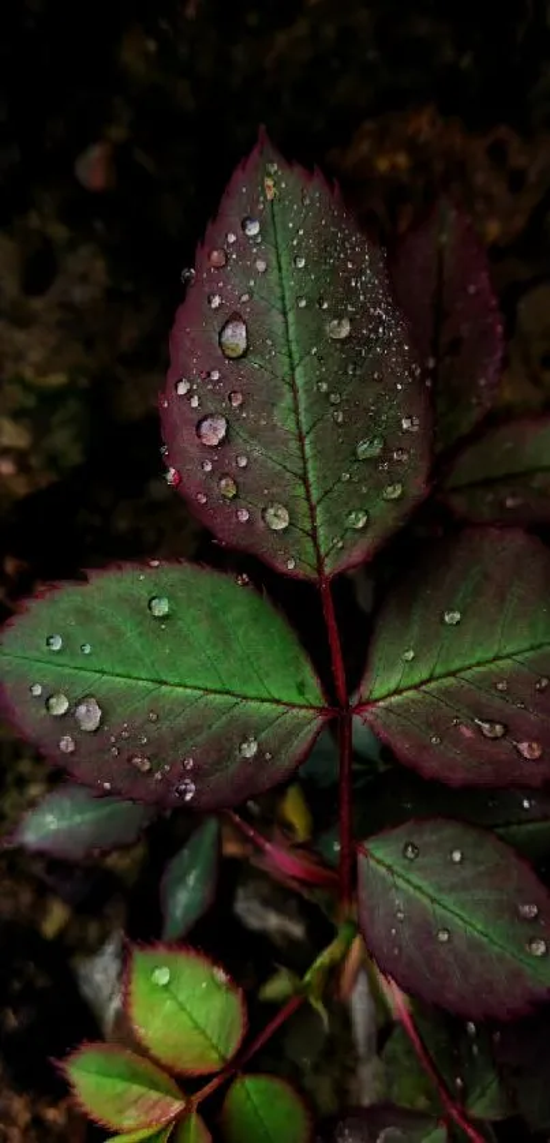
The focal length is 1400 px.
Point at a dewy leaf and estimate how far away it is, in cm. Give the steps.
Pixel: (292, 378)
Endpoints: (264, 137), (321, 579)
Size in the image = sqrt((321 - 264)^2 + (579 - 137)^2) = 446 px
Real size: about 4.2 cm
Depth = focal length * real size / size in the image = 1400 * 4.2 / 446 = 13.2 cm
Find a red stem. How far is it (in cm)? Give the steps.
Pixel: (341, 745)
Endpoints: (328, 581), (347, 909)
Size in the image = sqrt((347 - 328)^2 + (909 - 581)^2) = 329 px
Real size: about 3.4 cm
Depth = focal length * real size / size in the image = 1400 * 3.4 / 329 = 14.5 cm
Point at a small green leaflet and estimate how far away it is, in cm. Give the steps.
Pixel: (184, 1008)
Endpoints: (138, 948), (225, 1063)
Size in the image = sqrt((225 - 138)^2 + (1063 - 948)^2) = 144 px
Real size: about 1.6 cm
Depth = focal length * real size / size in the image = 1400 * 1.6 / 144 = 15.6 cm
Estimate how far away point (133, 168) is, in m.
0.18
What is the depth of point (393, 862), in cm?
14.6
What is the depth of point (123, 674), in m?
0.14
